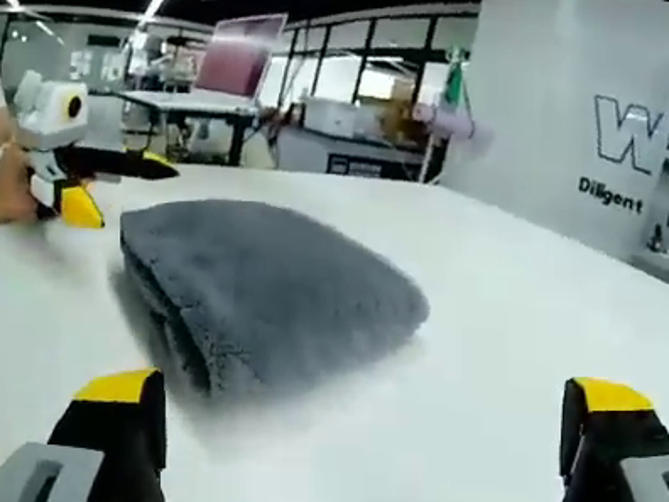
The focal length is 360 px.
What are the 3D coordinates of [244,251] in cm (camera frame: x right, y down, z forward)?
(-6.0, 0.1, 23.5)

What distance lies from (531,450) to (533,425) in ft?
0.08

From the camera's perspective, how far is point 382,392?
0.21 m

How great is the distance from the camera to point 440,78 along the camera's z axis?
3.49 m

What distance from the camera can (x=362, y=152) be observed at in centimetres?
242.9

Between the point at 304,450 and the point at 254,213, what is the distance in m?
0.19

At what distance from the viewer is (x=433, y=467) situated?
0.16 m

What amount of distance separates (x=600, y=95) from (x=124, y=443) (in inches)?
114.21

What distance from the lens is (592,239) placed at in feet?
6.86

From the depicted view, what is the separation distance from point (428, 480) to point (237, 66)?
92.4cm

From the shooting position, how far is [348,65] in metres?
4.55

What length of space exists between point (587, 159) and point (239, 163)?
238.2cm

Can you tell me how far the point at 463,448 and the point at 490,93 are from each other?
2946 mm

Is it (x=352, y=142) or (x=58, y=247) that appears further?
(x=352, y=142)

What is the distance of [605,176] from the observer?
196.2cm

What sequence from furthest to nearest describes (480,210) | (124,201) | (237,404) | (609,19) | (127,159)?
(609,19), (480,210), (124,201), (127,159), (237,404)

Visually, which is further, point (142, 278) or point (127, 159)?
point (127, 159)

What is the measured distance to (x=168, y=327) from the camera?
0.592ft

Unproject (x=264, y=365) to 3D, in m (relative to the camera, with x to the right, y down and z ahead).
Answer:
(-0.035, 0.057, 0.169)

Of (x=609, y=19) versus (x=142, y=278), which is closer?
(x=142, y=278)

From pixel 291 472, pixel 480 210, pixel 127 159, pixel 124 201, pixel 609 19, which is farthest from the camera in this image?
pixel 609 19

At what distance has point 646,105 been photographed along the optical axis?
1.62 meters

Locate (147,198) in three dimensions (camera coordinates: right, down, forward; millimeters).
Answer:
(-260, -67, 445)
